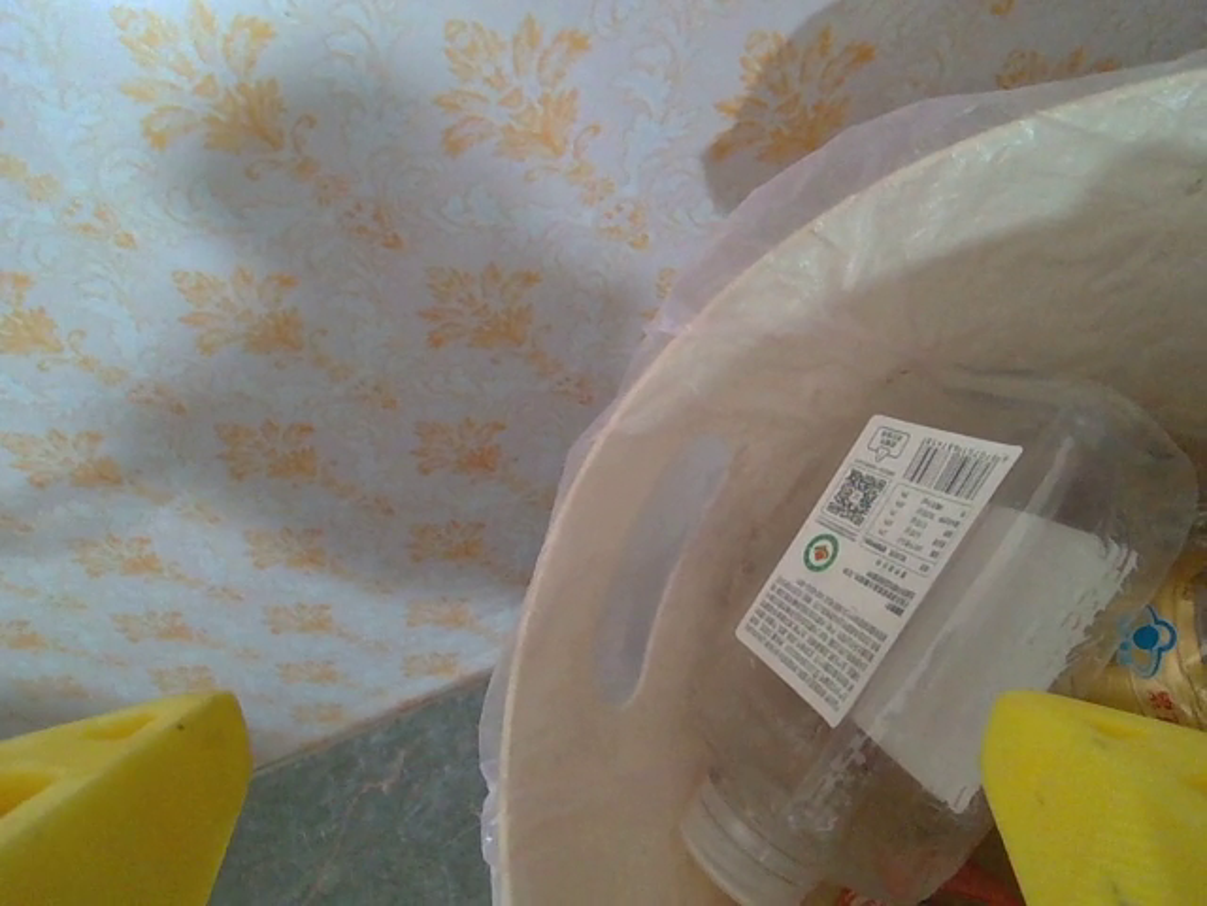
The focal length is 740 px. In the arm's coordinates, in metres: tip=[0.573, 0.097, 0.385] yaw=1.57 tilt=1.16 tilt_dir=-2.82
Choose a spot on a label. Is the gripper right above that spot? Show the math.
Label: at (911, 489)
Spot straight below the gripper: (937, 839)
Offset right in the image ≈ 0.021 m, ignoring height (the point only appears left of the landing spot because of the viewpoint)
Offset up in the image ≈ 0.084 m
Image right, in the arm's axes = (cos(yaw), sin(yaw)) = (cos(1.57), sin(1.57)) = (0.001, 1.000)
Image up, in the arm's axes = (-sin(yaw), cos(yaw)) = (-1.000, 0.001)
Move = offset right · image right + offset up · image up = 0.021 · (0.001, 1.000) + 0.084 · (-1.000, 0.001) = (-0.084, 0.021) m
Goal = tip + move = (0.573, 0.097) + (-0.084, 0.021) = (0.489, 0.118) m
Distance to move = √((-0.084)² + 0.021²) = 0.087 m
Lined up (within 0.02 m)? 0.087 ≥ 0.02, so no
